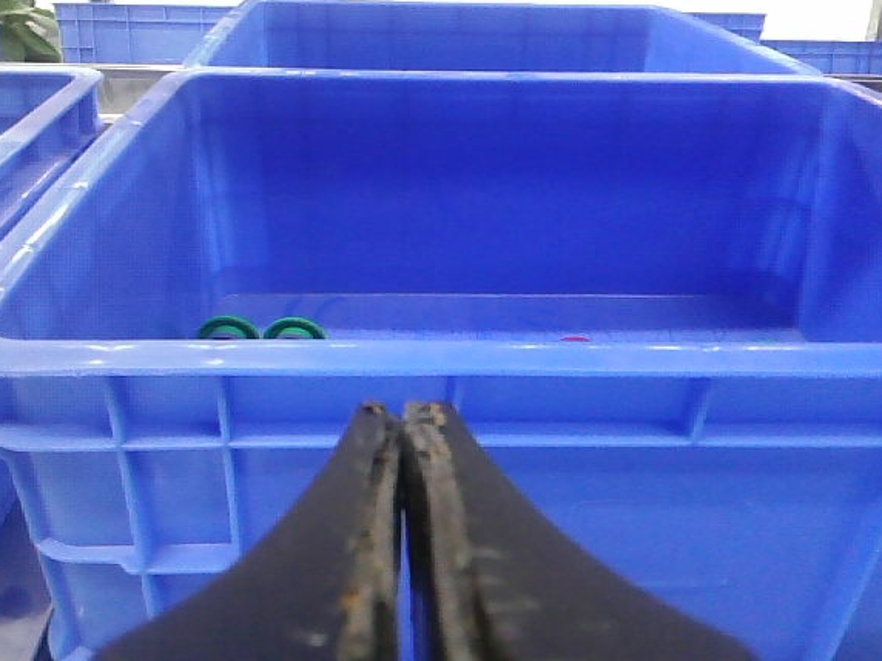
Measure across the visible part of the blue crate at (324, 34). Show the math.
True size ≈ 43.6 cm
Opposite edges: (211, 32), (750, 43)
Size in the image = √((750 − 211)² + (43 − 32)²) = 539 px
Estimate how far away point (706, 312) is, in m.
0.534
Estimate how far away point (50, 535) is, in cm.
23.5
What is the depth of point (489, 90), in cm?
47.5
